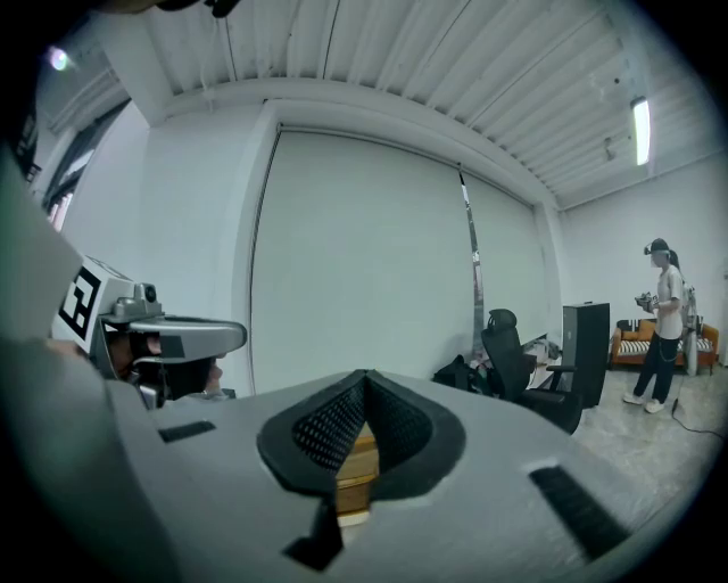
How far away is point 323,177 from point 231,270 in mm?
895

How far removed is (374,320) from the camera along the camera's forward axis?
1.107 meters

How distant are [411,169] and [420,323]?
1.352 meters

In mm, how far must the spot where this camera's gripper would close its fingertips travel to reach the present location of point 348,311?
963

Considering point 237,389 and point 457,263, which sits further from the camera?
point 457,263

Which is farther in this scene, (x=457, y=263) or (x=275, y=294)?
(x=457, y=263)

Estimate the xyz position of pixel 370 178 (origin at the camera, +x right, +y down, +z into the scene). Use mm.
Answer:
(39, -858, 1207)

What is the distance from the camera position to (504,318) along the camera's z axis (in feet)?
3.570

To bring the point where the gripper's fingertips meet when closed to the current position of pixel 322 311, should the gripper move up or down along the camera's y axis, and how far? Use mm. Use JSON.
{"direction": "down", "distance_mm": 94}

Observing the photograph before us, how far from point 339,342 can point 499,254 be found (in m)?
1.838

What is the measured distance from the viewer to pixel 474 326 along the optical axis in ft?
4.661

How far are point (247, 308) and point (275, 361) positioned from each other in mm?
349

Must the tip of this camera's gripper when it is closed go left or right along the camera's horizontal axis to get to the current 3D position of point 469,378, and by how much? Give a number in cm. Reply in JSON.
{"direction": "right", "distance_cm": 71.2}

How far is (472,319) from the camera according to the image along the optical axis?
139.0cm

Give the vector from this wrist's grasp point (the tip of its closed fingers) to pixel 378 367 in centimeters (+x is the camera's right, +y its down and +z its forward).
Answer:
(9.4, 48.7, 97.6)

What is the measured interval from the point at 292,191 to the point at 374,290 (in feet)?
2.902

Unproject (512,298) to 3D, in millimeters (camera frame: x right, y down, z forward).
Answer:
(1627, 130, 1537)

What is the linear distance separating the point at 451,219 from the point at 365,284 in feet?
3.377

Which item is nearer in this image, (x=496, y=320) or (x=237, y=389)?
(x=237, y=389)

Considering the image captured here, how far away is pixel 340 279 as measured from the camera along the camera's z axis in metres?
1.063

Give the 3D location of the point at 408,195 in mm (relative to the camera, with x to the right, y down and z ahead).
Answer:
(363, -765, 1294)

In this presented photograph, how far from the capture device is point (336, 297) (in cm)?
104.4

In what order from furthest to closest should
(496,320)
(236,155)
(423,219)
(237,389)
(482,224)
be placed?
1. (482,224)
2. (423,219)
3. (496,320)
4. (236,155)
5. (237,389)

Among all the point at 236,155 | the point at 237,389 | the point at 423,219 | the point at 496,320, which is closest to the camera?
the point at 237,389

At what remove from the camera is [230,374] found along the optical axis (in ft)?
2.082

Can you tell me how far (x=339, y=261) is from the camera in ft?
3.520

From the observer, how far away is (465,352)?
1338 millimetres
